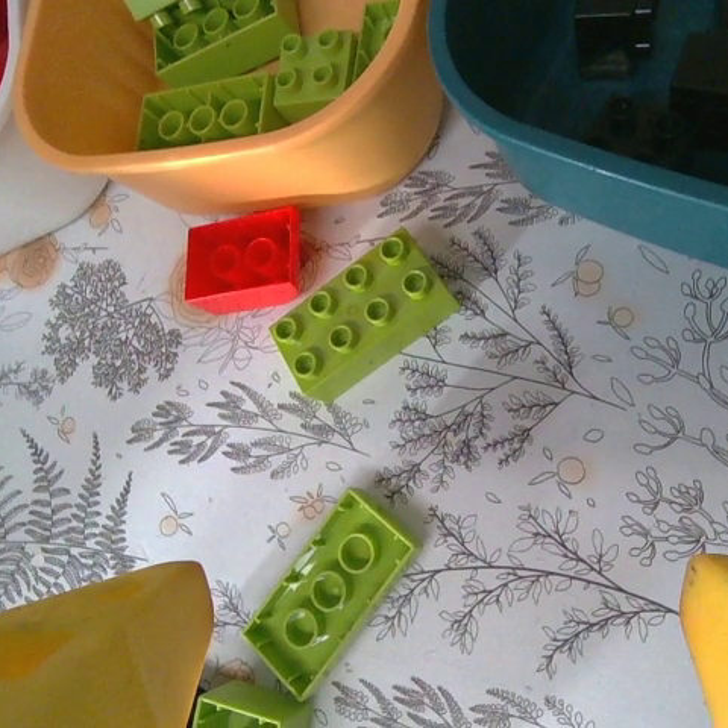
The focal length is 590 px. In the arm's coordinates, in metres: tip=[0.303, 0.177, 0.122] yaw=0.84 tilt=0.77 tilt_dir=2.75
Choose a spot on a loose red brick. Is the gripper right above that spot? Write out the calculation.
Loose red brick: at (246, 258)
Spot straight below the gripper: (546, 557)
Error right in the image ≈ -0.104 m
Error up in the image ≈ 0.111 m
Image right, in the arm's axes = (cos(yaw), sin(yaw)) = (cos(0.84), sin(0.84)) = (0.667, 0.745)
Image up, in the arm's axes = (-sin(yaw), cos(yaw)) = (-0.745, 0.667)
Move = error right × image right + error up × image up = -0.104 × (0.667, 0.745) + 0.111 × (-0.745, 0.667) = (-0.152, -0.003) m
New position = tip + move = (0.303, 0.177) + (-0.152, -0.003) = (0.151, 0.174) m
Length of the move = √((-0.152)² + (-0.003)²) = 0.152 m
Lined up (within 0.02 m)? 0.152 ≥ 0.02, so no
